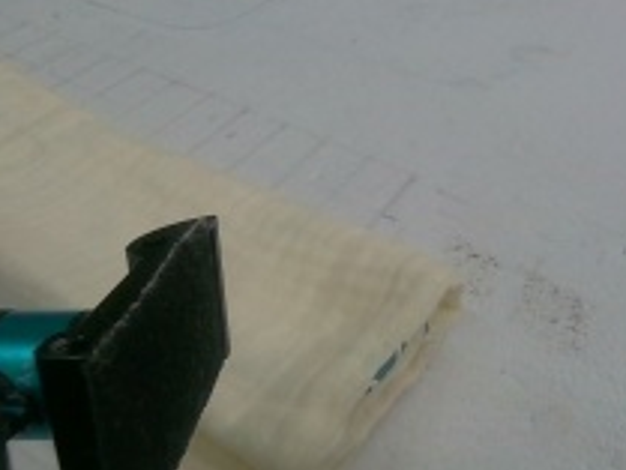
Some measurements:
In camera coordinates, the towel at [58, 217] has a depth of 0.23 m.
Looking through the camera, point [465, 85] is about 0.28 m away.
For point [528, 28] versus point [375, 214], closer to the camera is point [375, 214].
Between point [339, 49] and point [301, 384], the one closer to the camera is point [301, 384].
